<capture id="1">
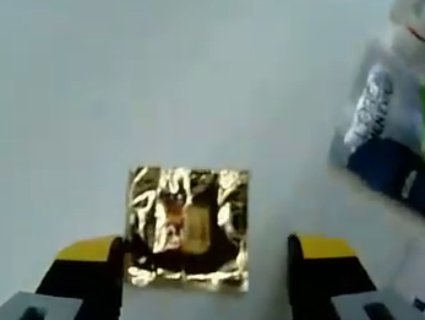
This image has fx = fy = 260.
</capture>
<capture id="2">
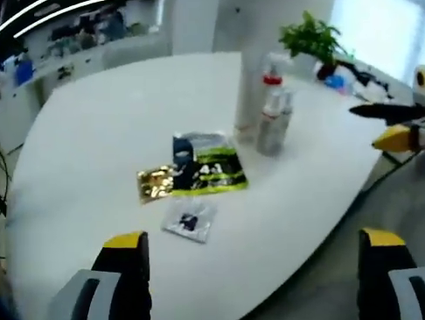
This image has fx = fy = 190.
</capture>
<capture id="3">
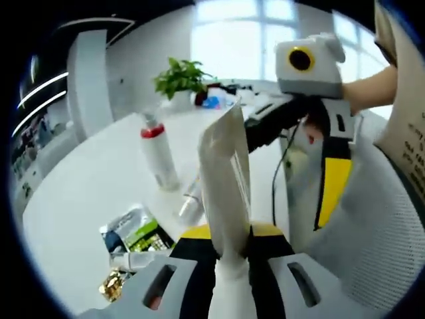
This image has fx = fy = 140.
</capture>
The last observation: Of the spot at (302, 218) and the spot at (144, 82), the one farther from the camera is the spot at (144, 82).
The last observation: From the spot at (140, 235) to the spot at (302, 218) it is 27.9 centimetres.
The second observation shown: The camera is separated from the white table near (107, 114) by 45.5 centimetres.
